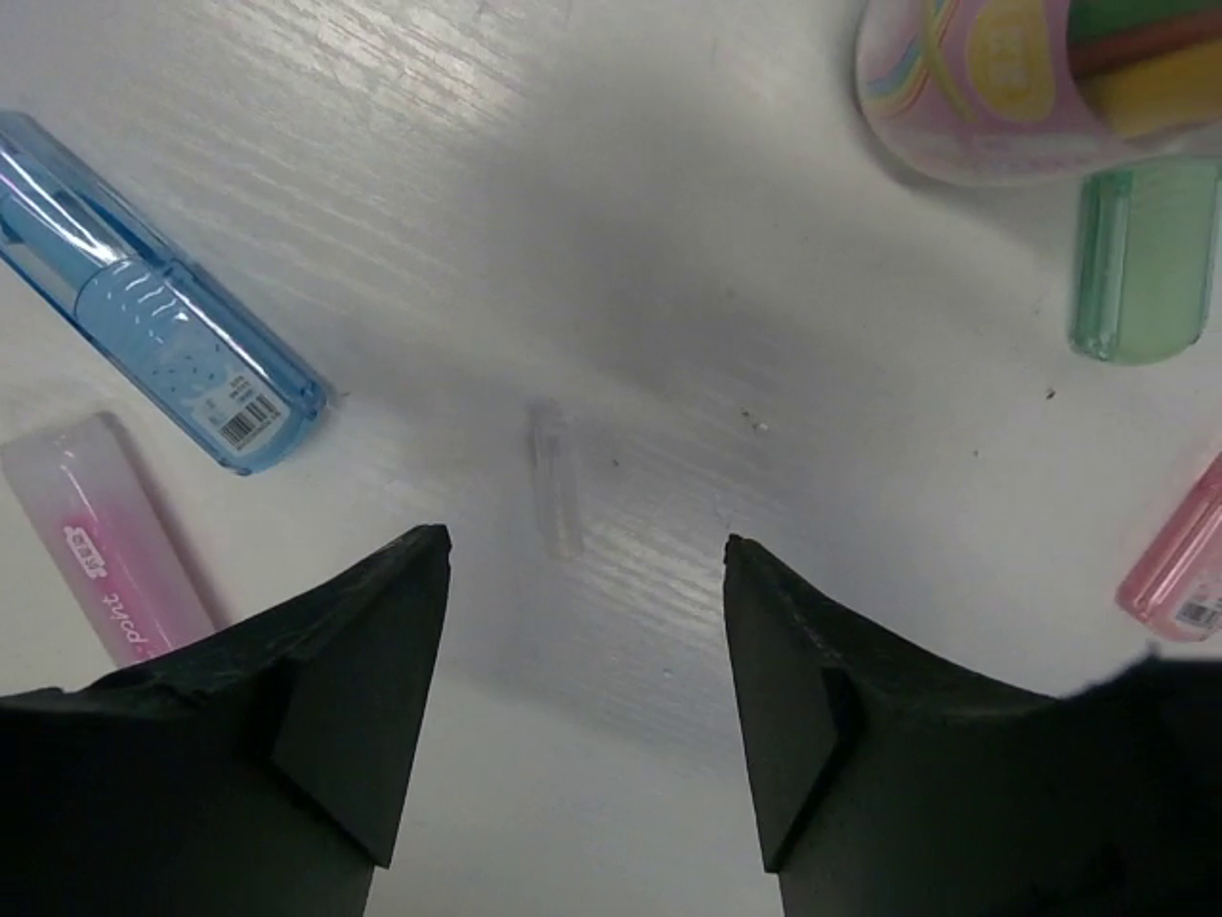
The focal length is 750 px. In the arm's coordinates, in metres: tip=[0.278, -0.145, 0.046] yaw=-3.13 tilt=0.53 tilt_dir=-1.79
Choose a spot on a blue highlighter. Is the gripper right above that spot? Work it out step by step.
Blue highlighter: pixel (153, 325)
Where the gripper would land: (567, 481)
Offset right in the picture ≈ -0.083 m
Offset up in the picture ≈ 0.042 m
Picture right, in the arm's axes = (cos(yaw), sin(yaw)) = (cos(-3.13), sin(-3.13)) = (-1.000, -0.012)
Picture up, in the arm's axes = (-sin(yaw), cos(yaw)) = (0.012, -1.000)
Move = offset right × picture right + offset up × picture up = -0.083 × (-1.000, -0.012) + 0.042 × (0.012, -1.000) = (0.084, -0.041) m
Target = tip + move = (0.278, -0.145) + (0.084, -0.041) = (0.362, -0.186) m
Length of the move = √(0.084² + (-0.041)²) = 0.093 m
Lined up (within 0.02 m)? 0.093 ≥ 0.02, so no
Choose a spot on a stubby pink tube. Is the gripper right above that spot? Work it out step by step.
Stubby pink tube: pixel (1011, 86)
Where the gripper would land: (567, 481)
Offset right in the picture ≈ 0.062 m
Offset up in the picture ≈ 0.082 m
Picture right, in the arm's axes = (cos(yaw), sin(yaw)) = (cos(-3.13), sin(-3.13)) = (-1.000, -0.012)
Picture up, in the arm's axes = (-sin(yaw), cos(yaw)) = (0.012, -1.000)
Move = offset right × picture right + offset up × picture up = 0.062 × (-1.000, -0.012) + 0.082 × (0.012, -1.000) = (-0.061, -0.083) m
Target = tip + move = (0.278, -0.145) + (-0.061, -0.083) = (0.217, -0.228) m
Length of the move = √((-0.061)² + (-0.083)²) = 0.103 m
Lined up (within 0.02 m)? 0.103 ≥ 0.02, so no
